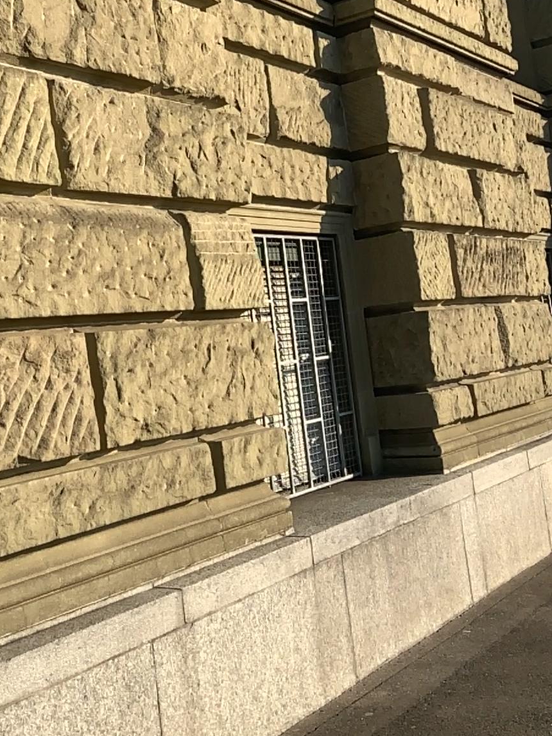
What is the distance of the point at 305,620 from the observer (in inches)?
181

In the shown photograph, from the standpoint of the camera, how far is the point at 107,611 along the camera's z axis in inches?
146

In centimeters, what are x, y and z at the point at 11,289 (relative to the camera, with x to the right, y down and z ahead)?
(-93, -28, 358)

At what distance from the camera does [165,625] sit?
12.7ft

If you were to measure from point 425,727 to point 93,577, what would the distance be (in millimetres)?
1469

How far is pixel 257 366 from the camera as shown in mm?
4805

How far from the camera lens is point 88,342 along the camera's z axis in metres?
3.87

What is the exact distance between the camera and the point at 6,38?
12.2 ft

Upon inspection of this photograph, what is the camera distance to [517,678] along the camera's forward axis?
14.9 ft

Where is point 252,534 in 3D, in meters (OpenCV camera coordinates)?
(-0.10, 0.73, 4.59)

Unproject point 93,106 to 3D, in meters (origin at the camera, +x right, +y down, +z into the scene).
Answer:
(-0.74, -1.06, 4.08)

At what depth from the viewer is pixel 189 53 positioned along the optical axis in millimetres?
4753

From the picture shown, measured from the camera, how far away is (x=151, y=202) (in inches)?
168
